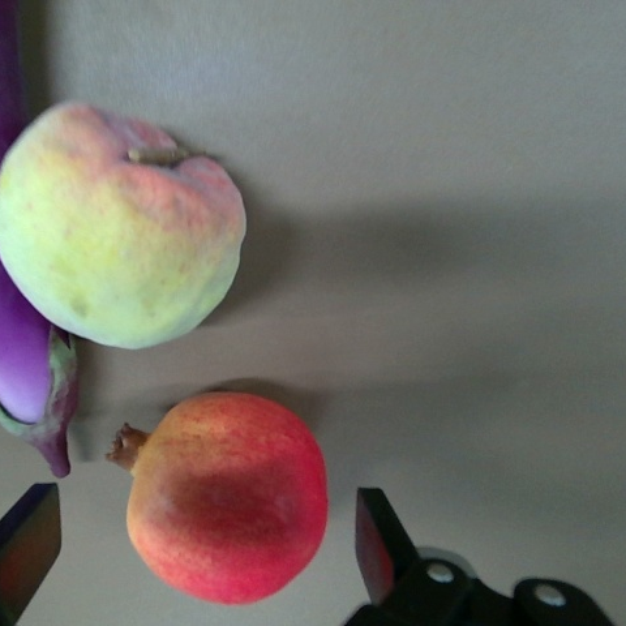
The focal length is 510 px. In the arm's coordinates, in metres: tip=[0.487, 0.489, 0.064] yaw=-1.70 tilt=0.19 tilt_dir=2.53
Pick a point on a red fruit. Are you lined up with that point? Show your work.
Red fruit: pixel (227, 496)
Spot straight below the gripper: (212, 498)
Offset right in the picture ~ 0.005 m
Offset up in the picture ~ 0.002 m
Picture right, in the arm's axes = (cos(yaw), sin(yaw)) = (cos(-1.70), sin(-1.70)) = (-0.129, -0.992)
Picture up, in the arm's axes = (-sin(yaw), cos(yaw)) = (0.992, -0.129)
Move = offset right * picture right + offset up * picture up = 0.005 * (-0.129, -0.992) + 0.002 * (0.992, -0.129) = (0.001, -0.005) m
New position = tip + move = (0.487, 0.489) + (0.001, -0.005) = (0.488, 0.484) m
Distance to move = sqrt(0.001**2 + (-0.005)**2) = 0.005 m
Lined up (within 0.02 m)? 0.005 < 0.02, so yes
